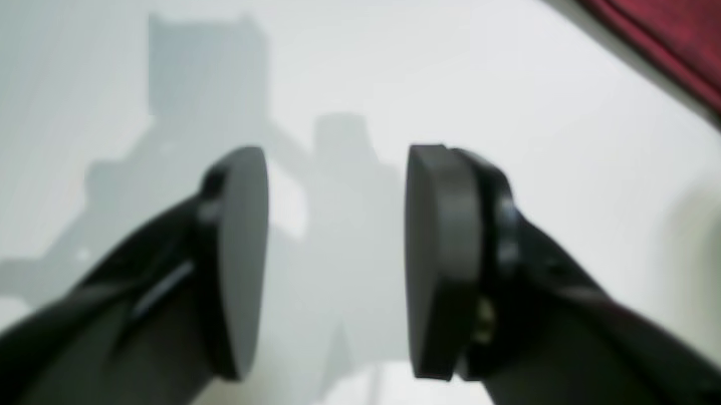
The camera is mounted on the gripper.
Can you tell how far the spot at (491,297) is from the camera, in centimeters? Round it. 9 centimeters
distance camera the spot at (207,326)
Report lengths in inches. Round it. 4 inches
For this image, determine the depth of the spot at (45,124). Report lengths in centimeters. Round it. 19 centimeters
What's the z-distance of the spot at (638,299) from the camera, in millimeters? 181 millimeters
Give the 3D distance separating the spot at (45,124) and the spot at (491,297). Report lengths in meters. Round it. 0.17 meters
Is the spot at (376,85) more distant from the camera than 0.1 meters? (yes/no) Yes
